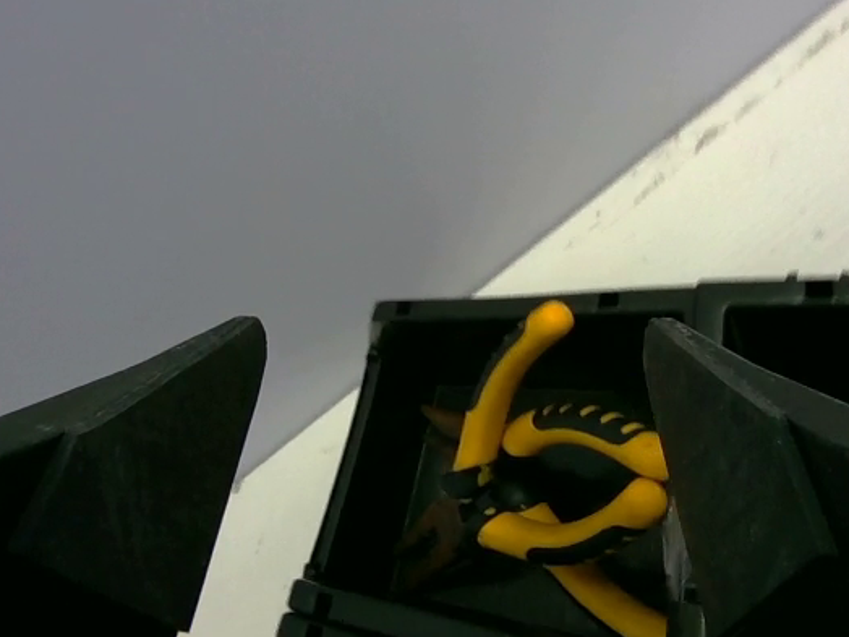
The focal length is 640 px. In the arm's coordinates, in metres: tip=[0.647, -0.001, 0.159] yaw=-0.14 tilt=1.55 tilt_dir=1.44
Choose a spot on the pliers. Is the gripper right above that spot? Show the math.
Pliers: at (494, 514)
Where the gripper would land: (570, 434)
Gap right in the picture ≈ -0.041 m
Gap up in the picture ≈ -0.012 m
Picture right, in the arm's axes = (cos(yaw), sin(yaw)) = (cos(-0.14), sin(-0.14)) = (0.990, -0.140)
Picture up, in the arm's axes = (-sin(yaw), cos(yaw)) = (0.140, 0.990)
Move = gap right × picture right + gap up × picture up = -0.041 × (0.990, -0.140) + (-0.012) × (0.140, 0.990) = (-0.042, -0.006) m
Goal = tip + move = (0.647, -0.001) + (-0.042, -0.006) = (0.605, -0.007) m
Length of the move = √((-0.042)² + (-0.006)²) = 0.042 m
Lined up (within 0.02 m)? 0.042 ≥ 0.02, so no
